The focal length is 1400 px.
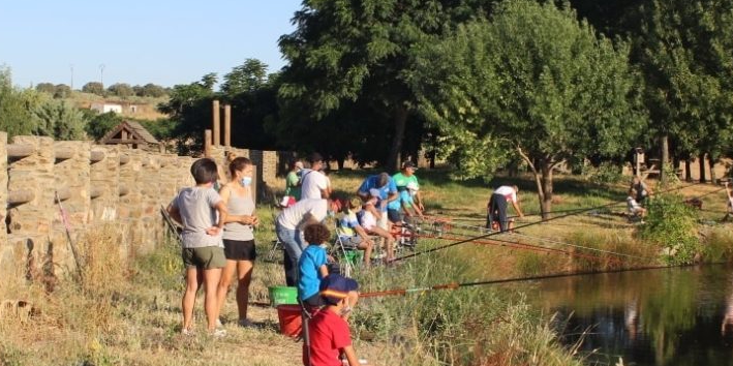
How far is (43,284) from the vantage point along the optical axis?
39.7 feet

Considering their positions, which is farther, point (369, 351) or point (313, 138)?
point (313, 138)

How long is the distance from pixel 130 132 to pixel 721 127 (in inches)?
745

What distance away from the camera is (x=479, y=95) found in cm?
3484

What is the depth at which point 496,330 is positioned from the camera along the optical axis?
13.0 meters

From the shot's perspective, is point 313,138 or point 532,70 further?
point 313,138

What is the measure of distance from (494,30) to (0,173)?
25.1 m

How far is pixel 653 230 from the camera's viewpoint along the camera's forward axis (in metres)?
28.3

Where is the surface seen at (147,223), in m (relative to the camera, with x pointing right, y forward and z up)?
(-2.92, 18.59, -0.54)

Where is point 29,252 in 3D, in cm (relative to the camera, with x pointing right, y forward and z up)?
(-298, 1231, -62)

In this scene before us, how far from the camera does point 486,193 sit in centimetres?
3925

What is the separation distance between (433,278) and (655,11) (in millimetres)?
21918

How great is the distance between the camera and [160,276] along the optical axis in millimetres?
14707

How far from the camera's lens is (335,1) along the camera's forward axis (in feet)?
153

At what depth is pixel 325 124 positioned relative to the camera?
4977cm

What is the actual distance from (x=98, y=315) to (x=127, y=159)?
8.16 metres

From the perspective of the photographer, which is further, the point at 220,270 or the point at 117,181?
the point at 117,181

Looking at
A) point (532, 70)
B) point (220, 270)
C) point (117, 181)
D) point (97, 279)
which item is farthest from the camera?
point (532, 70)

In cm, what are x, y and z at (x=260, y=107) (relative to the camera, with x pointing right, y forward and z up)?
(-444, 5842, 316)

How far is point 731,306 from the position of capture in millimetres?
22423

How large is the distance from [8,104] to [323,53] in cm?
1221

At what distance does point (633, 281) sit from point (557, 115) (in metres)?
9.17

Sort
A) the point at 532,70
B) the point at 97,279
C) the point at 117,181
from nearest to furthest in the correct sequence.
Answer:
1. the point at 97,279
2. the point at 117,181
3. the point at 532,70
